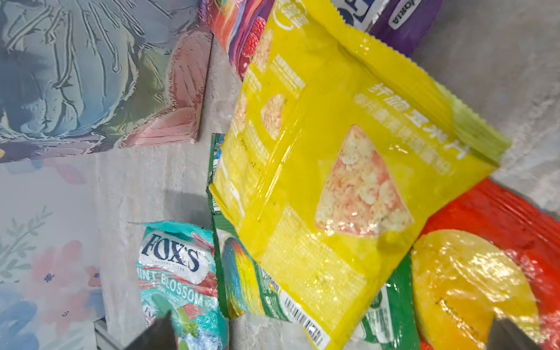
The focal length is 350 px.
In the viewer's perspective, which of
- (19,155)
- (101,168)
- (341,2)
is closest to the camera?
(341,2)

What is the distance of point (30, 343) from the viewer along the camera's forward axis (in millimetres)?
659

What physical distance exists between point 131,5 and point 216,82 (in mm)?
94

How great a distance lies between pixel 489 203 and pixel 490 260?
22 millimetres

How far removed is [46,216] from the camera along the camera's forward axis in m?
0.67

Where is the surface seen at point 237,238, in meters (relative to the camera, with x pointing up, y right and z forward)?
(-0.039, -0.027, 0.246)

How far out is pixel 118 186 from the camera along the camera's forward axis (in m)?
0.52

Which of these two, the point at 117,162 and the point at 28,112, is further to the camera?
the point at 117,162

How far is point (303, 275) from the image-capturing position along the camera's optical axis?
0.17 meters

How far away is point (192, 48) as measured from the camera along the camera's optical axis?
0.909 feet

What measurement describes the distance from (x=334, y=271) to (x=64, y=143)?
0.646 ft

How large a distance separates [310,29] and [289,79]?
0.02 m

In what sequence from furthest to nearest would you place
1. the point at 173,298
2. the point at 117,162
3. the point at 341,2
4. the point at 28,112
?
the point at 117,162, the point at 173,298, the point at 28,112, the point at 341,2

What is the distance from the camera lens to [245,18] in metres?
0.21

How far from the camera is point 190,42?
273 millimetres

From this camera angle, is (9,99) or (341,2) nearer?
(341,2)

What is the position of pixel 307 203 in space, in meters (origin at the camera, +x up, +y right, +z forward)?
(-0.011, 0.013, 0.155)

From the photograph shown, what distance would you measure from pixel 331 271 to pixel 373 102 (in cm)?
7.2

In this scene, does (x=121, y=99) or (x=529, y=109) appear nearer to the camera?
(x=529, y=109)

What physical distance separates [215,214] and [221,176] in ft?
0.21

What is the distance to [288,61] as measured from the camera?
6.12 inches

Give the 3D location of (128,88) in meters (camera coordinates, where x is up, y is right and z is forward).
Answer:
(0.055, -0.098, 0.244)

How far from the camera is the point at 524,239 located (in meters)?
0.13
